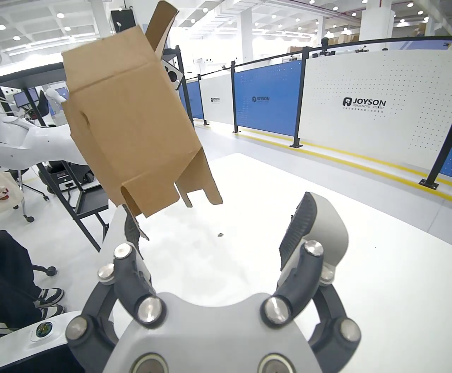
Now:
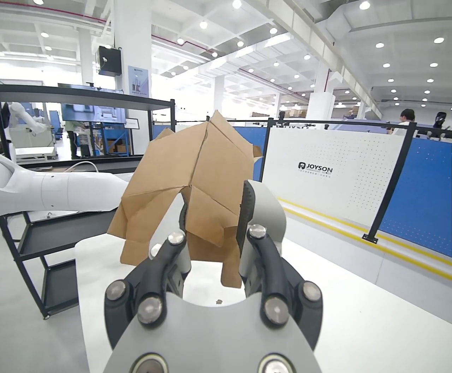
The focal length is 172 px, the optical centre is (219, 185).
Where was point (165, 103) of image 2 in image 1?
[170, 51]
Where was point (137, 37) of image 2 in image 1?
out of view
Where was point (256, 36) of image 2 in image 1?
out of view
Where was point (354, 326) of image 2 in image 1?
[367, 261]
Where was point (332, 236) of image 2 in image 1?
[383, 182]
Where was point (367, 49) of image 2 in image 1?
out of view
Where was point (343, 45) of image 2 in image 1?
out of view
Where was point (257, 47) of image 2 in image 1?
out of view
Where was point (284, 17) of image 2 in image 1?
out of view
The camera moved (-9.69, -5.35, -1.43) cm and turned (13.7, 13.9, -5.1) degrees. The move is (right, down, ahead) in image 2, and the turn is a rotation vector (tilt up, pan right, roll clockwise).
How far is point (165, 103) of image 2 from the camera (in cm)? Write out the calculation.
In image 1: (170, 51)
Lens distortion: too large to triangulate
Depth ≈ 81.7 cm
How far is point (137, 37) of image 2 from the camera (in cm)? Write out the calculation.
In image 1: out of view, so can't triangulate
Depth ≈ 266.4 cm
